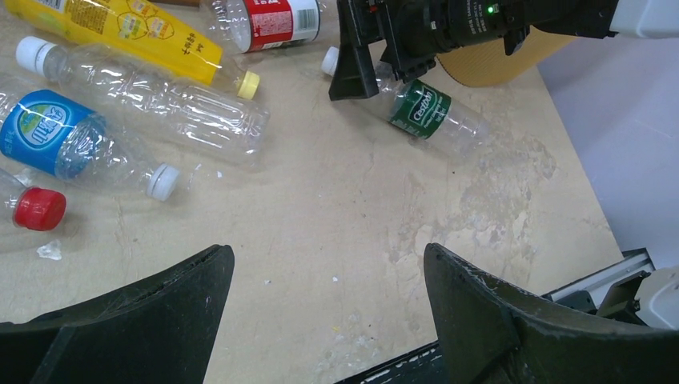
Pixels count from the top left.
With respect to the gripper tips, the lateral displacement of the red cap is 8.6 inches left.
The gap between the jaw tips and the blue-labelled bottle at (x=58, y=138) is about 9.8 inches.
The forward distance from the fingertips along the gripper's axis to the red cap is 3.2 inches.
